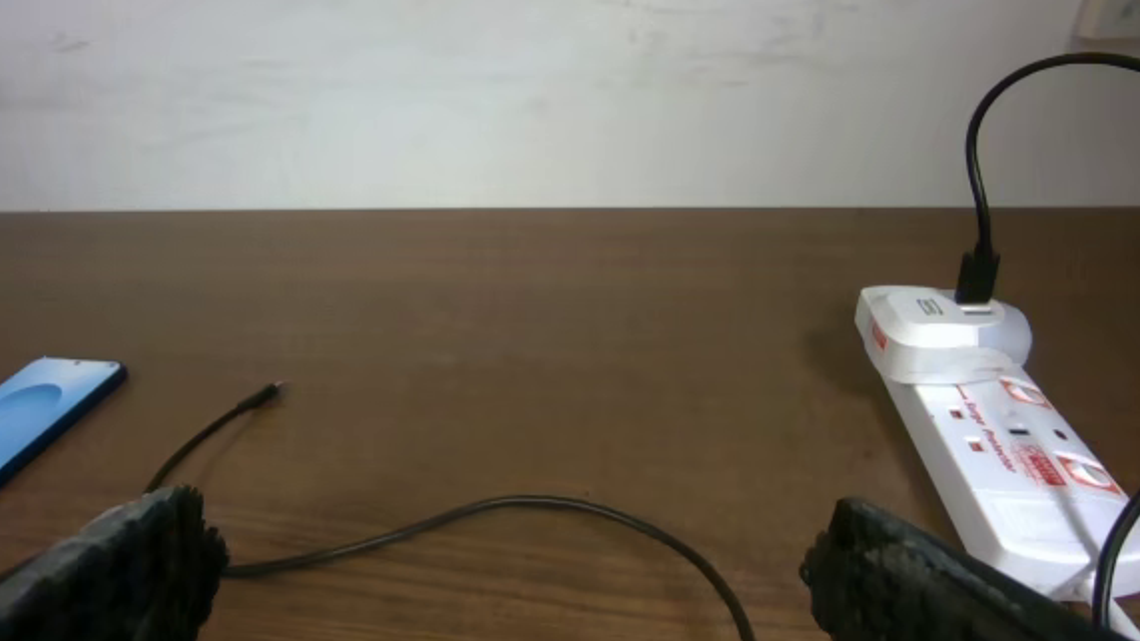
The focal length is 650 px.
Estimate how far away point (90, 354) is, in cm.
46.2
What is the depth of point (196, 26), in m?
0.598
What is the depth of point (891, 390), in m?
0.359
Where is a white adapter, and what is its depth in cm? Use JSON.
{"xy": [1033, 496], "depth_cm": 26.9}
